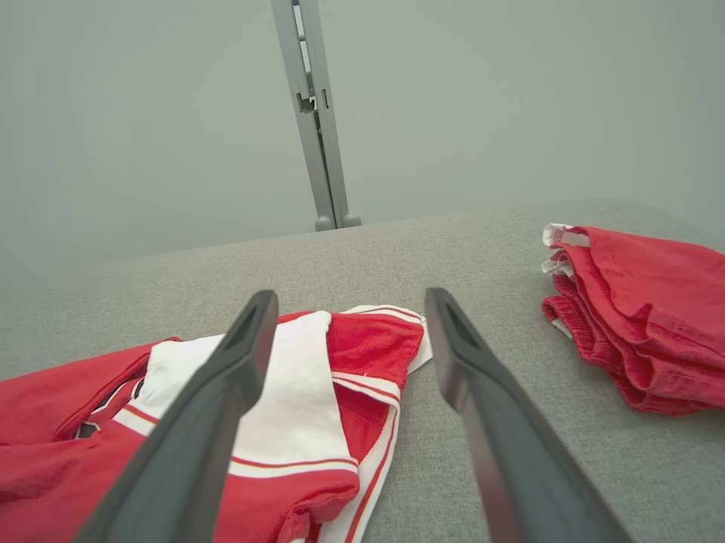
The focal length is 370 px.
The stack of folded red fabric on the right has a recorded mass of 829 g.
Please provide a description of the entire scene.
Two gripper fingers extend over a grey, fabric-like surface on which a crumpled red and white garment lies at the lower left. A stack of folded red fabric items rests at the right. Behind the surface is a plain pale wall or panel, with a narrow metallic upright standing near the centre.

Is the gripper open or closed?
The gripper is open.

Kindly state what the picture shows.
The picture shows a gripper above a grey surface holding a loosely spread red and white garment and a stack of folded red fabric.

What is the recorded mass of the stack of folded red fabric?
829 g

Is the garment at x=43, y=438 farther from the camera than the surface at x=476, y=49, or is it the other way around?
the surface at x=476, y=49

i need the depth for the surface at x=43, y=507
Roughly is fine.
~19cm

